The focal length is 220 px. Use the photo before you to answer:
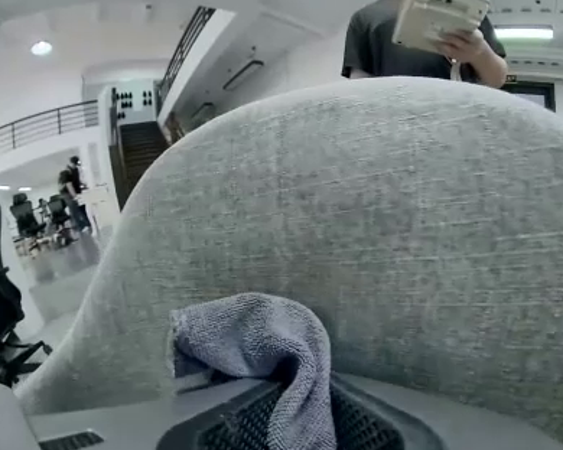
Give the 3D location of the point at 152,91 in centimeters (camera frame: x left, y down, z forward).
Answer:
(510.9, -540.8, 775.3)

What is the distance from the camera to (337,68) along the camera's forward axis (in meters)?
2.716

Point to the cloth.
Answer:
[303,416]

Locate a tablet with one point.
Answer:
(423, 16)

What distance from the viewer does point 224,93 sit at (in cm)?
459.2

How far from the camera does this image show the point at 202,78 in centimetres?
381.6

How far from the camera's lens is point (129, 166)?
4.474 meters

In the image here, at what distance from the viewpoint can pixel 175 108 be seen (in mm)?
4859

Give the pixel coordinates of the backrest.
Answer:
(416,240)

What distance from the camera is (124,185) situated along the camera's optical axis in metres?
3.320

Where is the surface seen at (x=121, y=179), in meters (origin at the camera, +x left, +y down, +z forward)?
(2.609, -0.824, 3.274)

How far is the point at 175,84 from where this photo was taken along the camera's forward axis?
4.195 meters

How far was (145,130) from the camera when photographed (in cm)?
595.2
